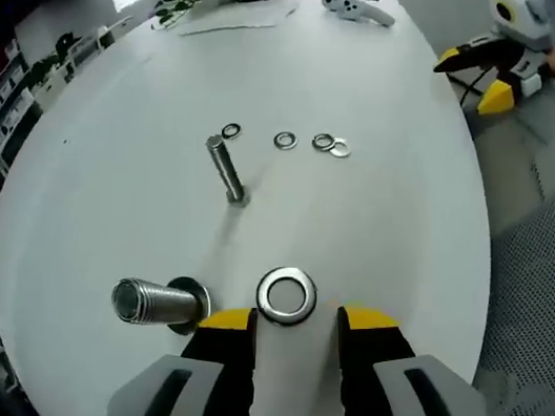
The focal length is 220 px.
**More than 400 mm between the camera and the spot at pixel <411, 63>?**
No.

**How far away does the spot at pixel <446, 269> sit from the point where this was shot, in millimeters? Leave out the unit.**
123

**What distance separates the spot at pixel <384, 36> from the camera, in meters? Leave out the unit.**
0.301

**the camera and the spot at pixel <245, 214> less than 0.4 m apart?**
Yes.

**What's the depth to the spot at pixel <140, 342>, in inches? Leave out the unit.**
4.6

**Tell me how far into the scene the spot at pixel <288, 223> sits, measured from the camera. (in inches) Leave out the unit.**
5.9

